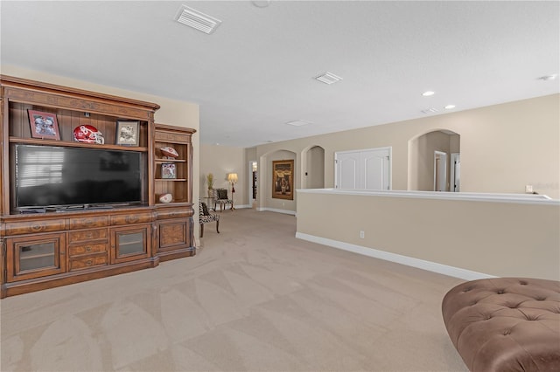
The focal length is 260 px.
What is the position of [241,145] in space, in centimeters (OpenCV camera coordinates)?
(-154, -161, 1042)

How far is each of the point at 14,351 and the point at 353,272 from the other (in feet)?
11.1

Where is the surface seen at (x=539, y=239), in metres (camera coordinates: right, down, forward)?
(2.89, 0.60, 2.93)

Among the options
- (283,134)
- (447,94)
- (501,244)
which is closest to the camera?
(501,244)

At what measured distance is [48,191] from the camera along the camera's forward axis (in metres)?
3.19

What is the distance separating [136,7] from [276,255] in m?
3.59

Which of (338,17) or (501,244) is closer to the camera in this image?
(338,17)

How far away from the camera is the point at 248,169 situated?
1127cm

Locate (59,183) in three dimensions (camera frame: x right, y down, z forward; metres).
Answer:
(-2.73, -0.03, 3.26)

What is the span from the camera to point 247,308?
101 inches

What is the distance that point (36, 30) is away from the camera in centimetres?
238

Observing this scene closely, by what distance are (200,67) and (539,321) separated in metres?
3.64

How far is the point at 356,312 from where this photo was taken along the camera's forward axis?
249 centimetres

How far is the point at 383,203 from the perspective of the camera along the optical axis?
426cm

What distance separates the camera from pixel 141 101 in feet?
11.8

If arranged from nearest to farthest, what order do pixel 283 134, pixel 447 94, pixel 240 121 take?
1. pixel 447 94
2. pixel 240 121
3. pixel 283 134

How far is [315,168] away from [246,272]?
5.89m

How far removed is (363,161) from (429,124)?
174 centimetres

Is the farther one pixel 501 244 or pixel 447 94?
pixel 447 94

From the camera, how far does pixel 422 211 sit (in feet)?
12.6

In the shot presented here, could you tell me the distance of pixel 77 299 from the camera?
276cm

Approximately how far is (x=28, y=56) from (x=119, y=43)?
1.21 metres

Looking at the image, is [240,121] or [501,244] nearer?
[501,244]
